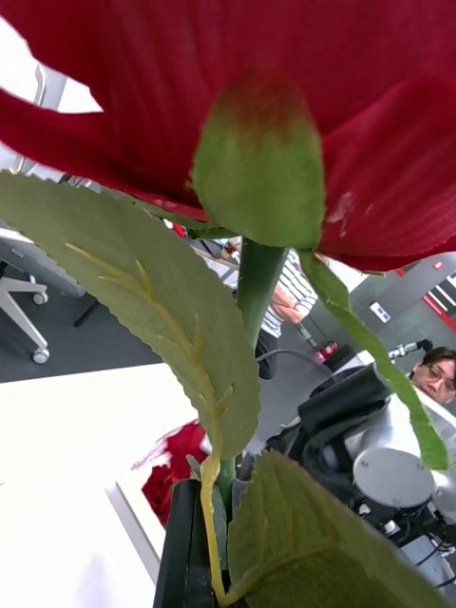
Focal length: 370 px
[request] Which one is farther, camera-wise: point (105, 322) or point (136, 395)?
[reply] That would be point (105, 322).
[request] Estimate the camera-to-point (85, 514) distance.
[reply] 20.5 inches or so.
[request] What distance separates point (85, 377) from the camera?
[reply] About 27.9 inches from the camera.
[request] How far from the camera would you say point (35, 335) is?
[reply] About 62.6 inches.
